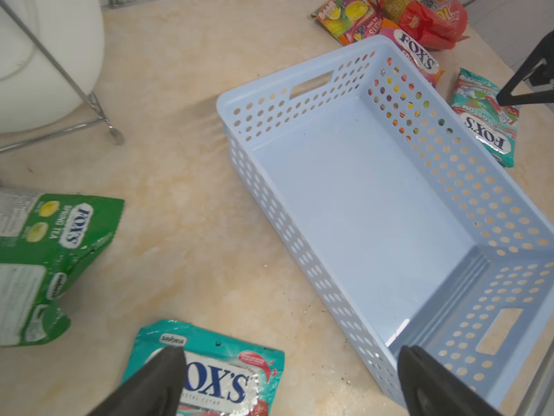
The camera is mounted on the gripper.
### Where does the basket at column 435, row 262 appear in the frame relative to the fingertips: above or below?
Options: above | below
above

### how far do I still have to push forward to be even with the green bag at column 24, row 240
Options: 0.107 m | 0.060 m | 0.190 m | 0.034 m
0.107 m

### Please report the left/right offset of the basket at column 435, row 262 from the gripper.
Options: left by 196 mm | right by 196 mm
right by 196 mm

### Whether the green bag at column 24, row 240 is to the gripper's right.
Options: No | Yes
No

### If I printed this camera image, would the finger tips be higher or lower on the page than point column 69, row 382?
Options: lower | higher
higher

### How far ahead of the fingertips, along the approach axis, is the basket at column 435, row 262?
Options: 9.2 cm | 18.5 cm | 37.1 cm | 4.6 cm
18.5 cm

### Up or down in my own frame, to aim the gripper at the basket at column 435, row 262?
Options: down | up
down

